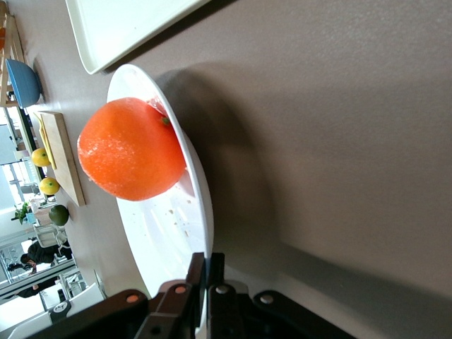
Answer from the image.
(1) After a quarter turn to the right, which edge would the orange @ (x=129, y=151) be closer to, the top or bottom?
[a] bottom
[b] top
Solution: b
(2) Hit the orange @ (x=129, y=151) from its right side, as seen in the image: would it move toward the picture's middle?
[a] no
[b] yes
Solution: a
